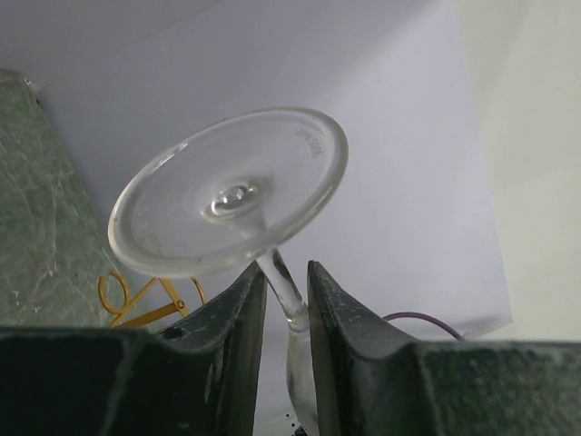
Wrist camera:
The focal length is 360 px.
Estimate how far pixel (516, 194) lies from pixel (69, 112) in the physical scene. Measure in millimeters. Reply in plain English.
It's about 1070 mm.
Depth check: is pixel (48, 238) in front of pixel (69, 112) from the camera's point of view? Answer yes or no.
Yes.
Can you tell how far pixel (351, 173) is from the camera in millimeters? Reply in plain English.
Depth: 803 mm.
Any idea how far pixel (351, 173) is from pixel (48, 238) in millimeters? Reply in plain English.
It's about 619 mm.
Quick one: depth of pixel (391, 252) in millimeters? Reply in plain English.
859 mm or so.
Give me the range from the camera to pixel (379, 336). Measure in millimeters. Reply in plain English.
Maybe 85 mm.
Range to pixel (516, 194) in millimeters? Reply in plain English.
864 mm, roughly.
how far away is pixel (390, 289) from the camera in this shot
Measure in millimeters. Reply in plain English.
It's 885 mm away.
